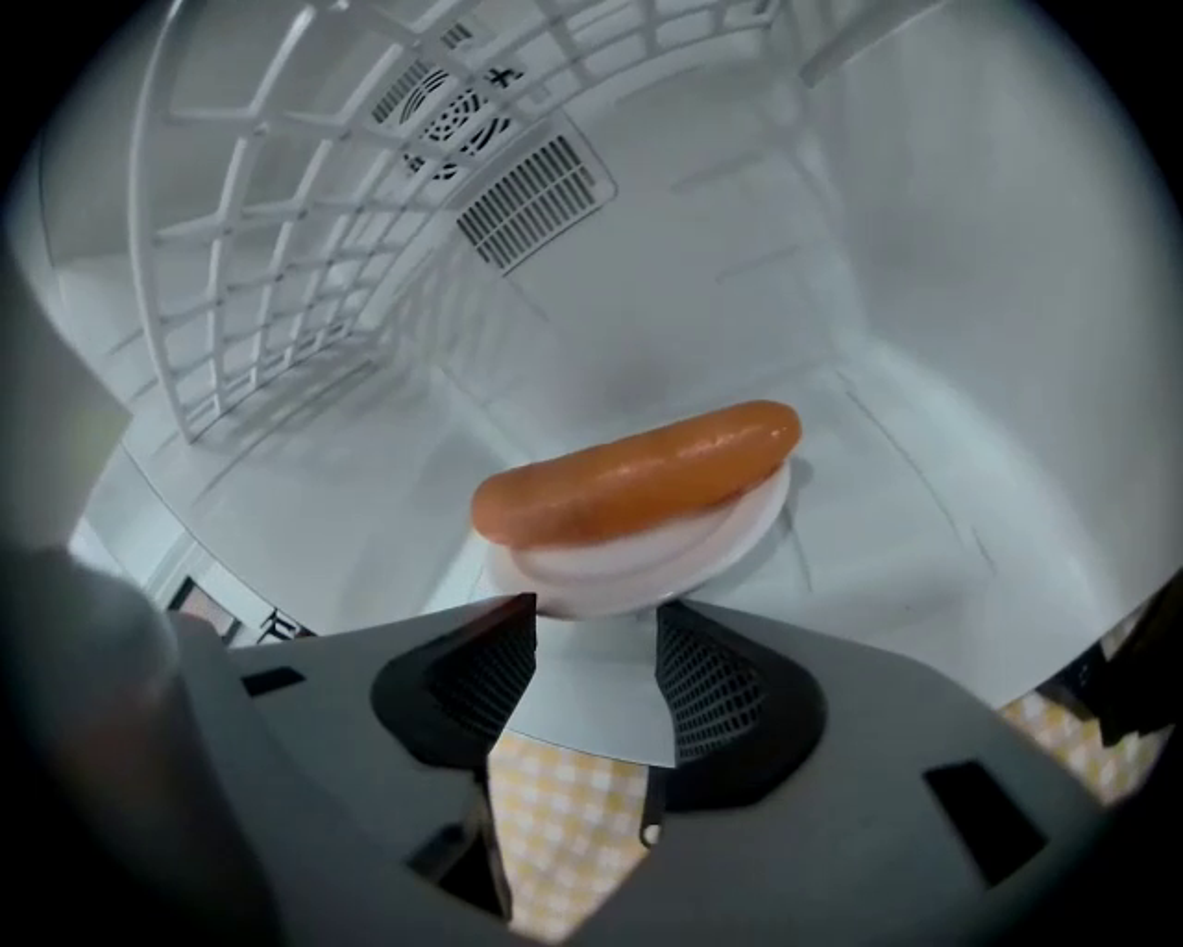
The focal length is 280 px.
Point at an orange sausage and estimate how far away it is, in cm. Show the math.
Position in the image: (631, 485)
Opposite edges: (626, 438), (651, 525)
Apparent size = √((651 - 626)² + (525 - 438)²) = 91 px
True size ≈ 3.9 cm
Distance from the camera = focal length × true size / apparent size = 280 × 3.9 / 91 = 12.0 cm
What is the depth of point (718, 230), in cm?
11.4
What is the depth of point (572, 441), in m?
0.222
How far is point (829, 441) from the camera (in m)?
0.114
